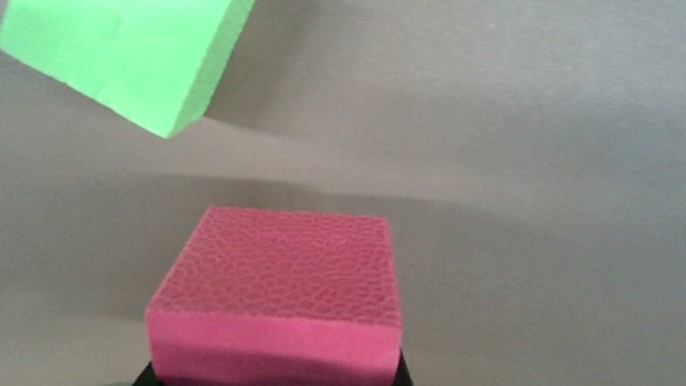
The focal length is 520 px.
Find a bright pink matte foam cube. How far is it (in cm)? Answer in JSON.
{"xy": [274, 317], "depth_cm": 11.7}
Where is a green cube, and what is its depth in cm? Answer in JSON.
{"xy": [129, 8], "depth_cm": 15.2}
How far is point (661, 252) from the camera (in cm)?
23.8
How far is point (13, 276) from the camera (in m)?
0.24
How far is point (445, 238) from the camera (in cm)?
23.5
